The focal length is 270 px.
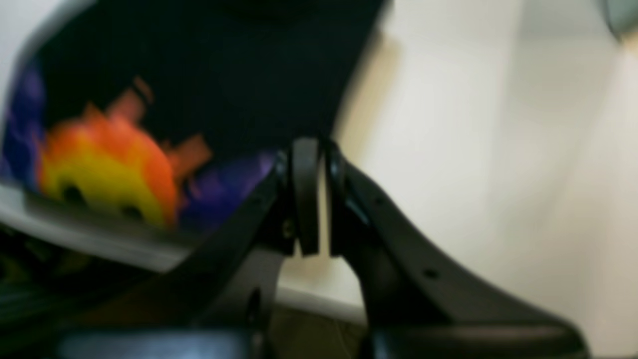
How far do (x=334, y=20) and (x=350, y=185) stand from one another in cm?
18.2

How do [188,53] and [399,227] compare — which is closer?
[399,227]

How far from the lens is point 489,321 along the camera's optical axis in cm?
4.4

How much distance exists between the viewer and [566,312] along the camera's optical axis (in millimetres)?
216

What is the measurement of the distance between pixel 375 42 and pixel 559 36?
19.4 centimetres

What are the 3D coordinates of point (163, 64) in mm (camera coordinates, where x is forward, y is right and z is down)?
(194, -112, -83)

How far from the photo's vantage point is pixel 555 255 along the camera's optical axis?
0.223m

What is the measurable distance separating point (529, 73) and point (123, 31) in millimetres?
339

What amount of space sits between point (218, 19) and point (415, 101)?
0.554 ft

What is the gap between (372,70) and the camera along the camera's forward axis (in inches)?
8.91

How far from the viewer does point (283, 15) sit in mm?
215

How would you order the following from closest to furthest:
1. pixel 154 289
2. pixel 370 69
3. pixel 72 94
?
pixel 154 289
pixel 72 94
pixel 370 69

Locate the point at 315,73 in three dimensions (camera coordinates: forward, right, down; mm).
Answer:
(206, -3, -80)

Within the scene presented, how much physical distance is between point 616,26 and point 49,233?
0.536 metres

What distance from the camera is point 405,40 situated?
23.7 centimetres

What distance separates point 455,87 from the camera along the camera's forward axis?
0.774 ft

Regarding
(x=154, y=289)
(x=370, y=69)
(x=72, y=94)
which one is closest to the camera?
(x=154, y=289)

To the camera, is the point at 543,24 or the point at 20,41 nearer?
the point at 20,41

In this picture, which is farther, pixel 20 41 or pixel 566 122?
pixel 566 122

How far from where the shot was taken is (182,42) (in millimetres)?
200

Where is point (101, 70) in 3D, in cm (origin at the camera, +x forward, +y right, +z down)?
(18.5, -14.9, -7.5)

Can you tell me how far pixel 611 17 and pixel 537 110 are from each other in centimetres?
16.2

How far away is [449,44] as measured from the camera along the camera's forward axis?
24.3 cm
